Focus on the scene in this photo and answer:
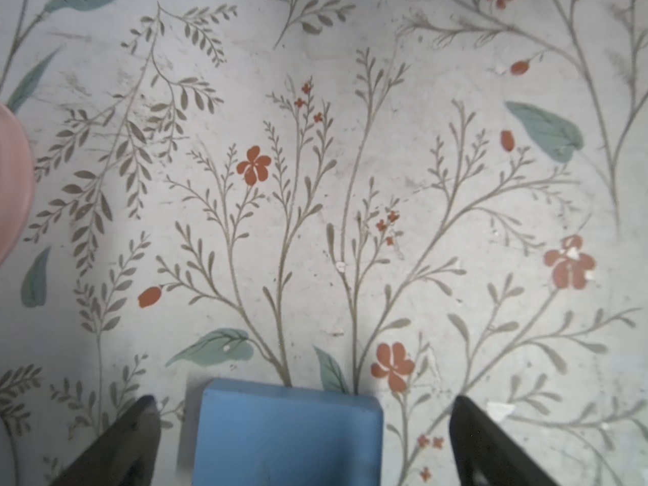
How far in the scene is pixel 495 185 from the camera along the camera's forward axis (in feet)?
0.457

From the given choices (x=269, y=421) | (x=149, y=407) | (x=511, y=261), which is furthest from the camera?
(x=511, y=261)

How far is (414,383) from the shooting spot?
0.130m

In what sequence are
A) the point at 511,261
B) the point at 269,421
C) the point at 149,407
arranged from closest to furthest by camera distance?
the point at 149,407 → the point at 269,421 → the point at 511,261

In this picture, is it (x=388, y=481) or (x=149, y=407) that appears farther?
(x=388, y=481)

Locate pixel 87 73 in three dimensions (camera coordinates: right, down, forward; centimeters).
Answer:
(-10.7, -7.2, 14.3)

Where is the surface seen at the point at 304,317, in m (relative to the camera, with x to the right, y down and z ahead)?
(-0.008, 0.026, 0.133)

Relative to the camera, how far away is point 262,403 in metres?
0.115

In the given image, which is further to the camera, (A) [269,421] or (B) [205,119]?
(B) [205,119]

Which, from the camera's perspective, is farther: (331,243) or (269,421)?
(331,243)

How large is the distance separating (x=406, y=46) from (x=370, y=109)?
0.104ft

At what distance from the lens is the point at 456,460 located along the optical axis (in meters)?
0.097

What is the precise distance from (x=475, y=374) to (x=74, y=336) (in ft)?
0.502

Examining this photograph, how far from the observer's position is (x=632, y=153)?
0.464ft

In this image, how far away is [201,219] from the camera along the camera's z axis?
13.6 cm

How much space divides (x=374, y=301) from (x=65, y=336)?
12.2 centimetres

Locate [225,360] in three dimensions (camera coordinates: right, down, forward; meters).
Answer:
(-0.038, 0.041, 0.130)

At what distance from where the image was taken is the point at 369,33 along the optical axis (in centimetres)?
14.7

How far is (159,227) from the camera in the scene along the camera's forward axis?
0.445ft

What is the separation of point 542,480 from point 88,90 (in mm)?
196

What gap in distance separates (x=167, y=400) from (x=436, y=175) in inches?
5.22

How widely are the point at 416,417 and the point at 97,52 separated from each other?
19.6 cm

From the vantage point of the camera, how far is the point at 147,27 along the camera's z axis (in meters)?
0.146
